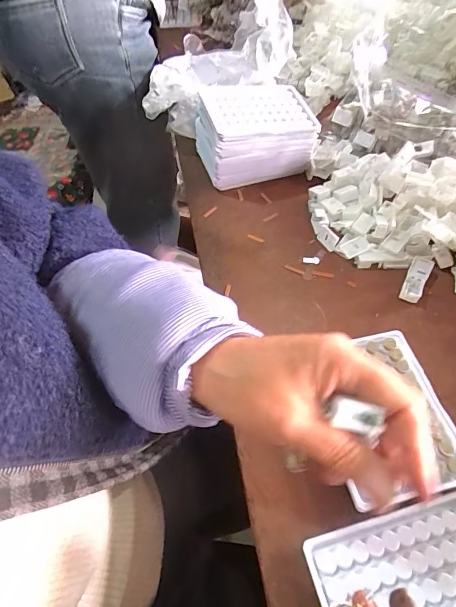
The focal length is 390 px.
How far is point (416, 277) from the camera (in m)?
0.402
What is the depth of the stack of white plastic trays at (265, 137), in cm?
50.3
